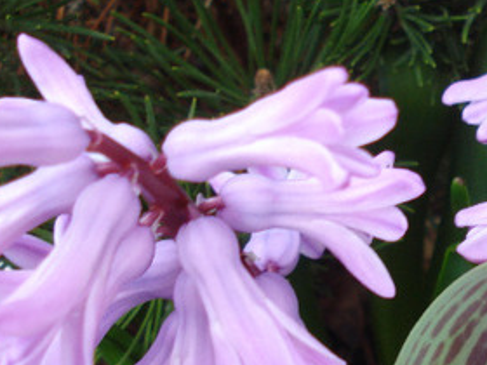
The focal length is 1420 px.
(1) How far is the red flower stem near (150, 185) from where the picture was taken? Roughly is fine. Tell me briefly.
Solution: It's 8 in away.
